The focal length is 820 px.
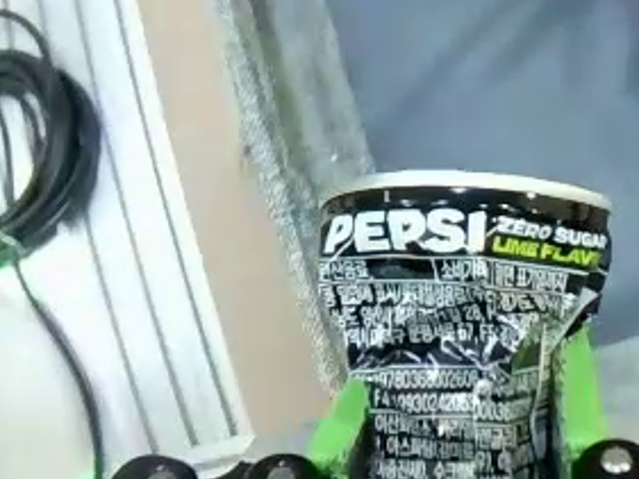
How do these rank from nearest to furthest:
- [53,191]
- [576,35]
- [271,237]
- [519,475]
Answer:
[519,475]
[576,35]
[271,237]
[53,191]

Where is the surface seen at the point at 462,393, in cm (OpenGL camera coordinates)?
(2.1, -2.4, -12.2)

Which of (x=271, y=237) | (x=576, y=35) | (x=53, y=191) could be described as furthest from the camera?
(x=53, y=191)

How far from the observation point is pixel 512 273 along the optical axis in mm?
122

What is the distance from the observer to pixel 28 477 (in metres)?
0.486

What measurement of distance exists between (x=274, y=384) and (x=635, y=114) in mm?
210

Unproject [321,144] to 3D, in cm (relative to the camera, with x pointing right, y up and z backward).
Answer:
(0.1, 4.3, -37.1)

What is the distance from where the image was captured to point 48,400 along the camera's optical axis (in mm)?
508

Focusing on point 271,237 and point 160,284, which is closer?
point 271,237

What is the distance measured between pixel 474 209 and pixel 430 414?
0.032 meters

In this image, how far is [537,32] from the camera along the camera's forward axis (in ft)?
1.165

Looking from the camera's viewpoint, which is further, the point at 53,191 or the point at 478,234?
the point at 53,191

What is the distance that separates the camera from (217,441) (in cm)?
54.0

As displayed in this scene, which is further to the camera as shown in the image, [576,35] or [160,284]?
[160,284]

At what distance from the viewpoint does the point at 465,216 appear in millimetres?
122

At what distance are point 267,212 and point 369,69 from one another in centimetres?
8.3

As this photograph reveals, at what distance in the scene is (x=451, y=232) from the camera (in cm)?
12.3

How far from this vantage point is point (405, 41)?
368 mm

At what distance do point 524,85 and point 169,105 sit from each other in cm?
17.5

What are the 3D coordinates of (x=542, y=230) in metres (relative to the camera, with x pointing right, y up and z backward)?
(0.034, 0.001, -0.123)

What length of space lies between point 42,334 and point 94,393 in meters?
0.054

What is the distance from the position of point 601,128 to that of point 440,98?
0.245ft

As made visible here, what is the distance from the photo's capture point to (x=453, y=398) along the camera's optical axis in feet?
0.401
